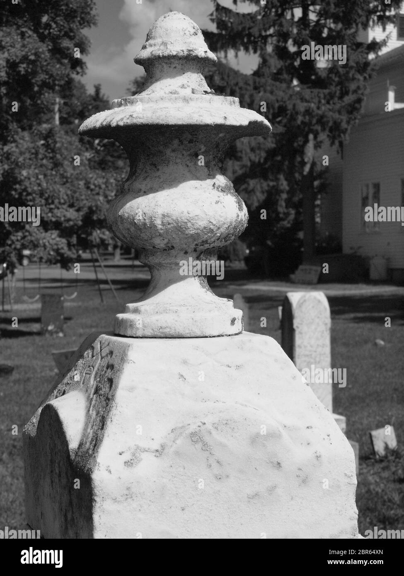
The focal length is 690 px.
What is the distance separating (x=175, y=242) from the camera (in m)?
2.03

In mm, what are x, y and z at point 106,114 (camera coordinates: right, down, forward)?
(-282, -509, 2035)

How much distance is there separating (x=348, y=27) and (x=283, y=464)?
77.6 ft

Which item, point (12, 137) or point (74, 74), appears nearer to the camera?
point (12, 137)

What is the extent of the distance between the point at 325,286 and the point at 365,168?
5311 millimetres

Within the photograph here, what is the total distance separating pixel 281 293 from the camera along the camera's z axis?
2125cm

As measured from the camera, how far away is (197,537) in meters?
1.81

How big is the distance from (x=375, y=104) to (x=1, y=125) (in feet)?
54.1

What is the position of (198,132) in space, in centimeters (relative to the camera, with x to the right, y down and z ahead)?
(-1, -45, 202)

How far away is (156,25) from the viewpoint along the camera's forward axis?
7.05ft

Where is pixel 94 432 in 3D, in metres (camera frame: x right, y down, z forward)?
(-0.29, 0.39, 1.85)

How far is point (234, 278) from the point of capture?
2756cm

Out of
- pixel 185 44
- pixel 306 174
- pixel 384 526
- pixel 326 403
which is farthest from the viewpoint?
pixel 306 174

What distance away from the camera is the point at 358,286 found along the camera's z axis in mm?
22797

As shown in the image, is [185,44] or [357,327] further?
[357,327]

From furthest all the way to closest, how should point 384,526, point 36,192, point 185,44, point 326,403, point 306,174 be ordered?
point 306,174 > point 36,192 > point 326,403 > point 384,526 > point 185,44

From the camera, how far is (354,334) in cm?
1290

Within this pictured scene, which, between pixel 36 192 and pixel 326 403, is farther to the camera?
pixel 36 192

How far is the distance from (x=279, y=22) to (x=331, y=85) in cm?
272

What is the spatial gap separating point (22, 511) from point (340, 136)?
21.0m

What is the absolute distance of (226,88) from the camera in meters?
22.7

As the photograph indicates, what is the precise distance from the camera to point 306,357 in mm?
6145

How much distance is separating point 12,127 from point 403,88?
16.4 metres
